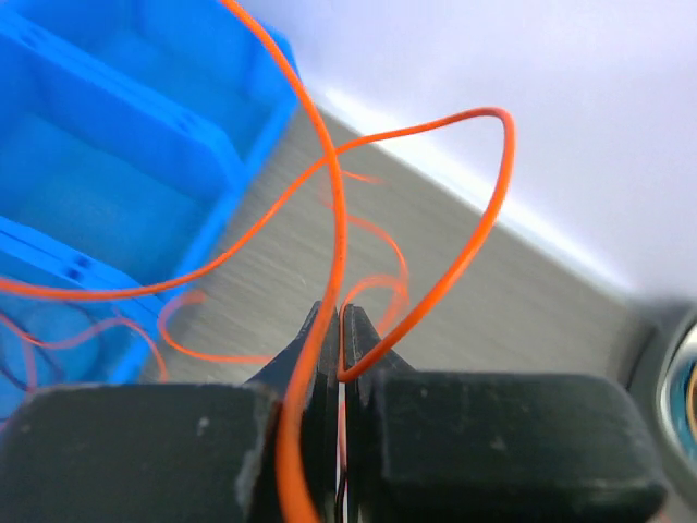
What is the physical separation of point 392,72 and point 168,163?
0.941 ft

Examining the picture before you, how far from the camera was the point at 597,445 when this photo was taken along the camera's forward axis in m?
0.03

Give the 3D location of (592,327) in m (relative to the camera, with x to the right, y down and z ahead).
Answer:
(0.357, 0.093, 0.622)

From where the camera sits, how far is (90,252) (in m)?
0.41

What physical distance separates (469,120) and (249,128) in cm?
27.3

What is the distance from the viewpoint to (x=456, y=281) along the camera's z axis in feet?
1.83

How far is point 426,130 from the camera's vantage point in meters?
0.57

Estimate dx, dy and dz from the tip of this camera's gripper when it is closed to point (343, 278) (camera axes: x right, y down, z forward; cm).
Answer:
(-0.4, -0.1, 35.3)

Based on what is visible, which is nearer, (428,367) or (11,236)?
(11,236)

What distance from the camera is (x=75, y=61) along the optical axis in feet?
1.15

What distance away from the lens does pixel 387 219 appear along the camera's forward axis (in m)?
0.55

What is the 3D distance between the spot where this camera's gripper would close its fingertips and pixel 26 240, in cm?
26.8

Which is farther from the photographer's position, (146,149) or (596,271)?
(596,271)

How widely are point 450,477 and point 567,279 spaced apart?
0.68 metres

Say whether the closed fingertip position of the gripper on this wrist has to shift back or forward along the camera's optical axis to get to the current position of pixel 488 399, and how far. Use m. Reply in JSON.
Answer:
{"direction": "back", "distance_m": 0.116}

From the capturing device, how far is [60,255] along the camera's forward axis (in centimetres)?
30.0

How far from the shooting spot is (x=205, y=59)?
491mm

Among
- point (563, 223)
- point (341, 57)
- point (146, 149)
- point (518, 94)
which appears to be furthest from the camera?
point (563, 223)

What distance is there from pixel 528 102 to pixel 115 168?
0.46 metres

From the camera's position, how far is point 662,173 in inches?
19.50

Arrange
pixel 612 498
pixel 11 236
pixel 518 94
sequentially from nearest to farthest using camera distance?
pixel 612 498 → pixel 11 236 → pixel 518 94

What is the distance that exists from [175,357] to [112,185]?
0.19 meters

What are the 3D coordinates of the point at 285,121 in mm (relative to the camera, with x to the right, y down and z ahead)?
(-73, -163, 489)

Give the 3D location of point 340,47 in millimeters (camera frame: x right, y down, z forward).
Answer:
(-11, -264, 520)

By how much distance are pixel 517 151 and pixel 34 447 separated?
0.59 m

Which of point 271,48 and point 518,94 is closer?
point 271,48

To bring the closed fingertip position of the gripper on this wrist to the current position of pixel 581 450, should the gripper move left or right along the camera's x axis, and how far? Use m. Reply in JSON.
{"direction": "right", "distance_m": 0.020}
